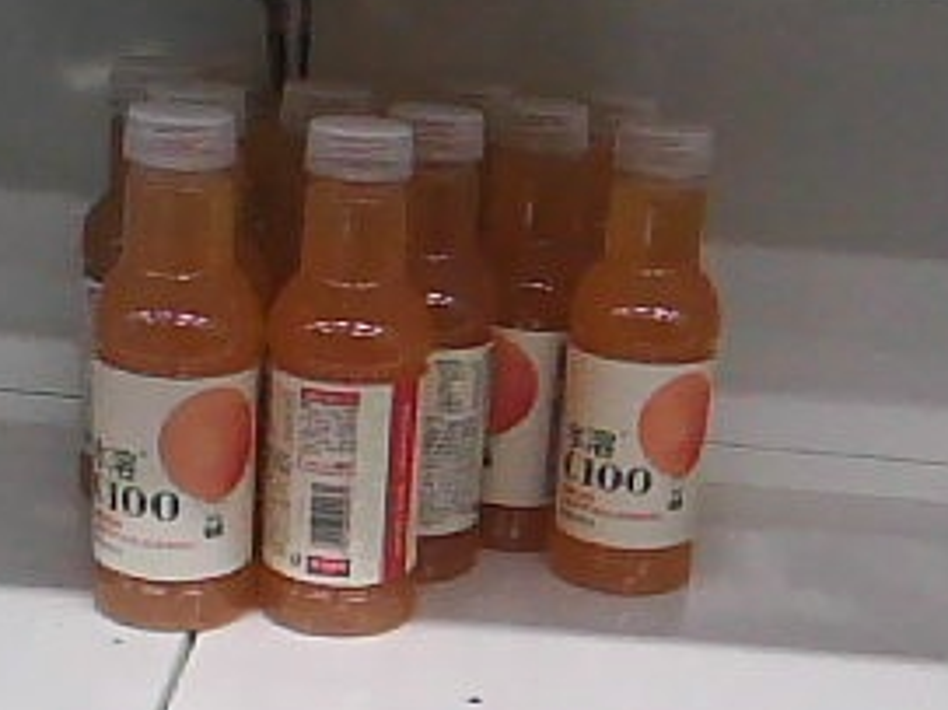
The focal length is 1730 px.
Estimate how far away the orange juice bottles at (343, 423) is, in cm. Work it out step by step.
Real size: about 19.7 cm
Opposite edges: (334, 635), (356, 122)
Size in the image = sqrt((356 - 334)^2 + (635 - 122)^2) = 513 px
Depth = focal length * real size / size in the image = 1730 * 19.7 / 513 = 66.4 cm
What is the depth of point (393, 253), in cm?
64.5
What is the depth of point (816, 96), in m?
0.831
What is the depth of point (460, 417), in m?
0.714
